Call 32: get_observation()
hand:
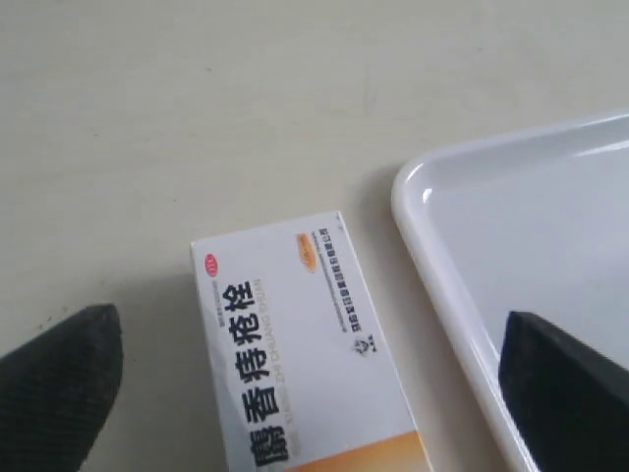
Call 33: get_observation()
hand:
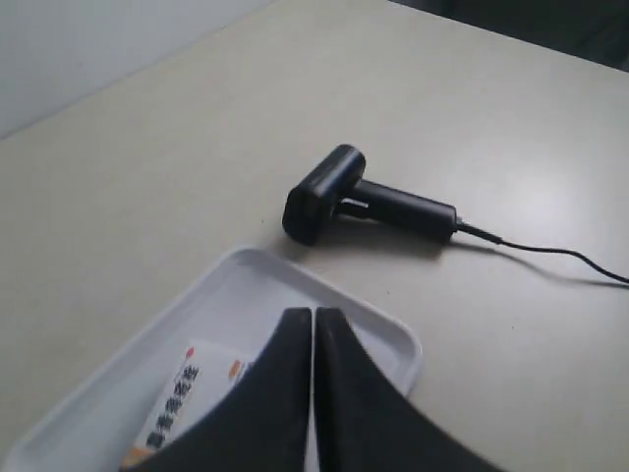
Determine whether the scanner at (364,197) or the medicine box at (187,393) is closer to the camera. I'd say the medicine box.
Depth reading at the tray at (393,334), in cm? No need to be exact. 39 centimeters, roughly.
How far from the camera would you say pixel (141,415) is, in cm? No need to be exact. Maybe 35 centimeters.
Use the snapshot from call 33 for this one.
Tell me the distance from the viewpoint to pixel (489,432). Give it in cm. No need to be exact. Roughly 34 centimeters from the viewpoint.
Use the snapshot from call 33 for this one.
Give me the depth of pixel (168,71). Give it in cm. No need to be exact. Its depth is about 70 centimeters.
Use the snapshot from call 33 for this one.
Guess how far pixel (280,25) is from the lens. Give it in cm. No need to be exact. Estimated at 81 centimeters.
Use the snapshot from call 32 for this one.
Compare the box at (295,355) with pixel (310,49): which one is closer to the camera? The box at (295,355) is closer.
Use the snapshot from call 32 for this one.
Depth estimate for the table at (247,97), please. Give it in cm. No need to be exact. About 26 centimeters.
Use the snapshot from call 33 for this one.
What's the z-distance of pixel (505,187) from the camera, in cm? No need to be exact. Approximately 52 centimeters.
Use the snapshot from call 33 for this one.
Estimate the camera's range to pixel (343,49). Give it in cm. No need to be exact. Estimated at 75 centimeters.
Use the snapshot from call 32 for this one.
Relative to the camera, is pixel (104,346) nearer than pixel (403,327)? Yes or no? yes
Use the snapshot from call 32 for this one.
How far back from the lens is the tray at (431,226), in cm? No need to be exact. Its depth is about 23 centimeters.
